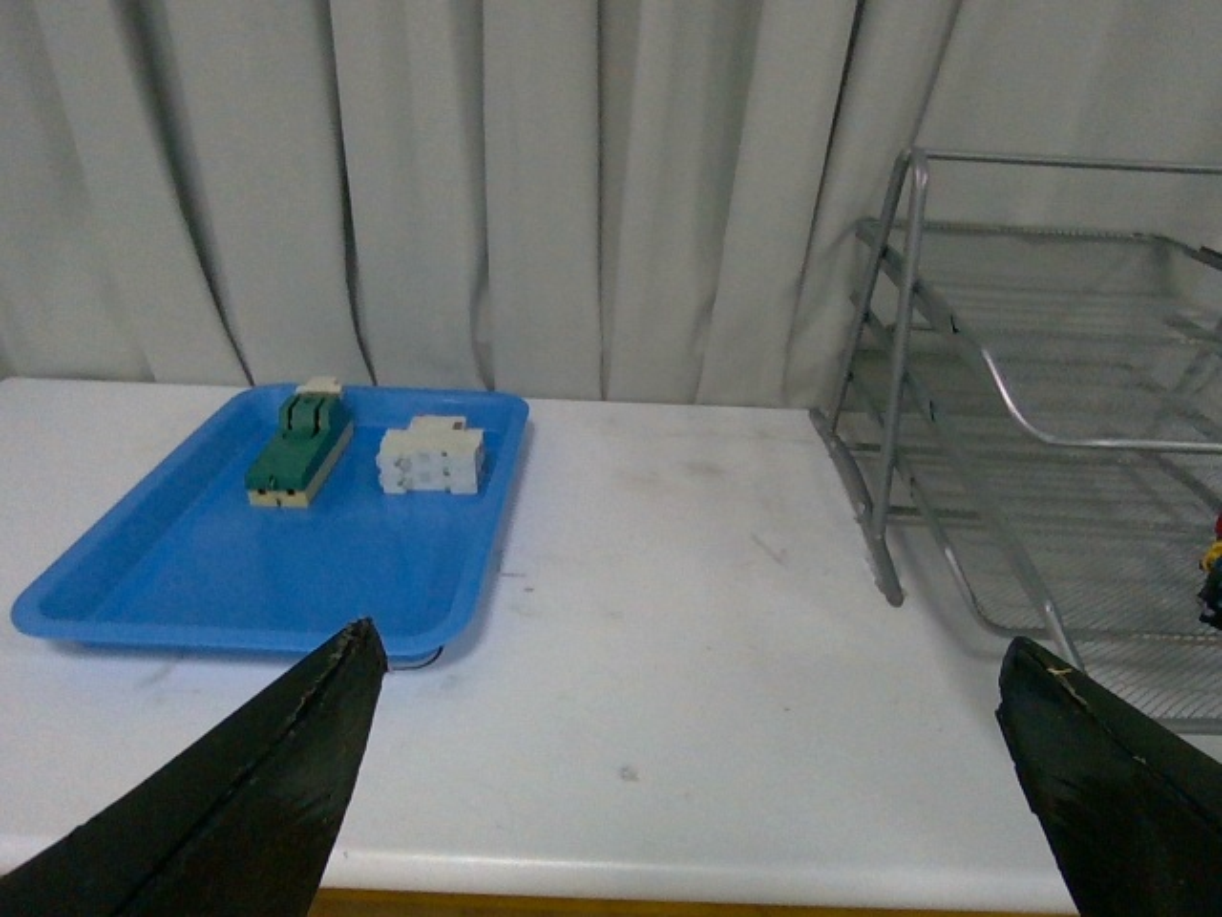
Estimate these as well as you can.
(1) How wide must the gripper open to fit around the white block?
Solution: Probably around 79 millimetres.
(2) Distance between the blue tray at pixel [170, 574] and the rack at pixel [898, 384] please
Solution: 498 millimetres or so.
